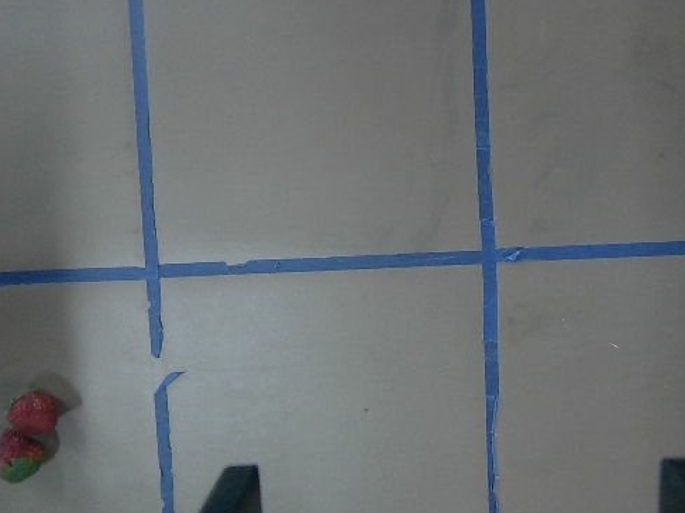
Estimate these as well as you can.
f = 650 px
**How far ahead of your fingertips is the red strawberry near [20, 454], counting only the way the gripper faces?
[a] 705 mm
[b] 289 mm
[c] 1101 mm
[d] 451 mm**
[b]

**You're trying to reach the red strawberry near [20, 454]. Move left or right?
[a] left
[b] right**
[a]

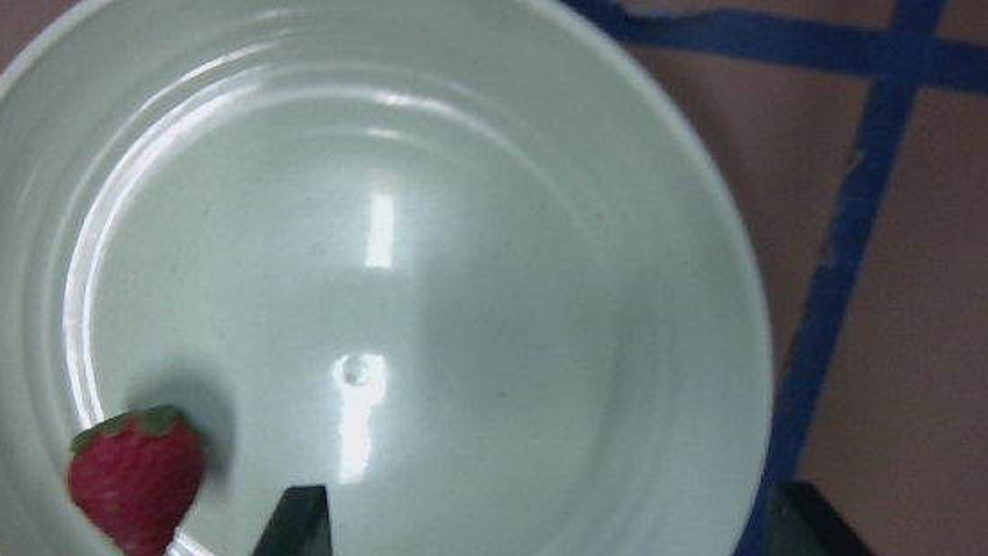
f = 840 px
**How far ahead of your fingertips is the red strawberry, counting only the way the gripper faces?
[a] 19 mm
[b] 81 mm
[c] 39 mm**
[c]

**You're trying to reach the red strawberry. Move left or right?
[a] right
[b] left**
[b]

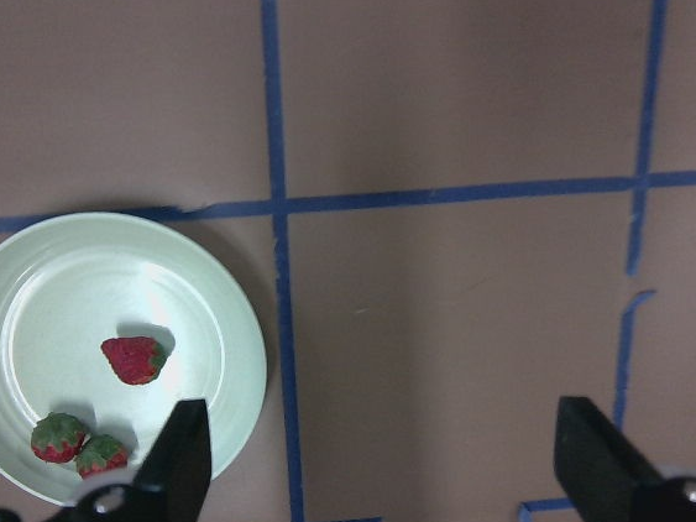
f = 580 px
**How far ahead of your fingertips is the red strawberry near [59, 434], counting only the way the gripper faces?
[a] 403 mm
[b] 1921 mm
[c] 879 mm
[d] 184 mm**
[d]

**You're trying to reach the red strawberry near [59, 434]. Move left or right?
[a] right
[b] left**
[b]

